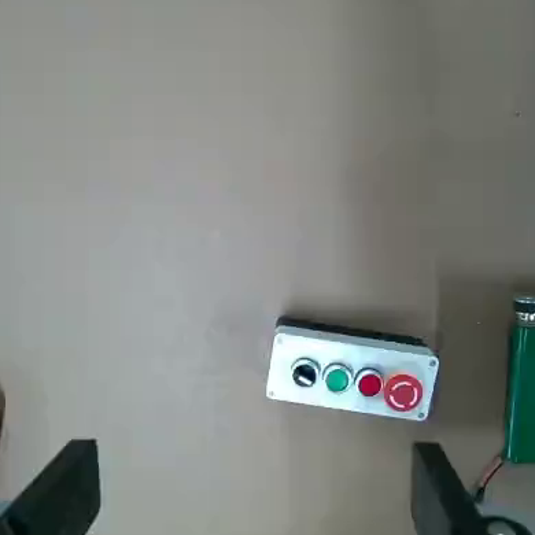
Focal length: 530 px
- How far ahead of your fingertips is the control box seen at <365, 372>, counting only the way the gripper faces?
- About 37.4 cm, forward only.
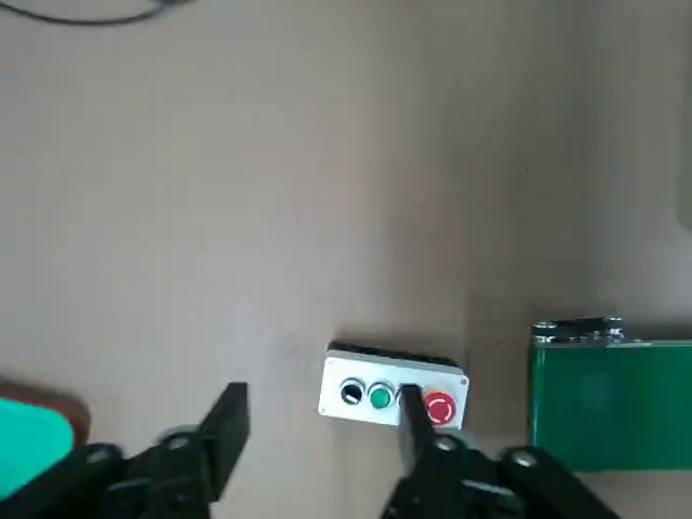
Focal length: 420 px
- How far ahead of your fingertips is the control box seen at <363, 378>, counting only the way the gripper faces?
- About 31.7 cm, forward only.
